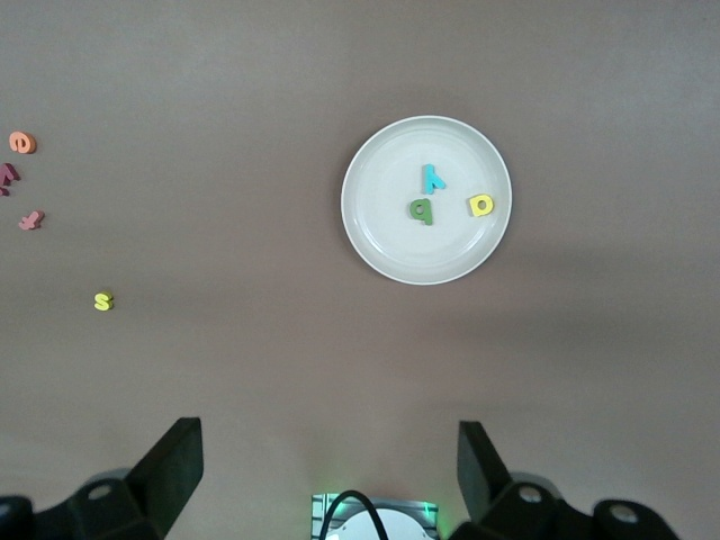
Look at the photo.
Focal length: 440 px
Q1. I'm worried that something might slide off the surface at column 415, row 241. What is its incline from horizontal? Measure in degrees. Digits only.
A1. 1

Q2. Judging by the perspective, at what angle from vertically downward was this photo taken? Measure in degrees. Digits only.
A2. 18

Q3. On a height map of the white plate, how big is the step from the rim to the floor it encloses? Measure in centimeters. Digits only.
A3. 1.9

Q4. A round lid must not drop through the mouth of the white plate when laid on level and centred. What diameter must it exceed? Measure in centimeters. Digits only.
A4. 18.9

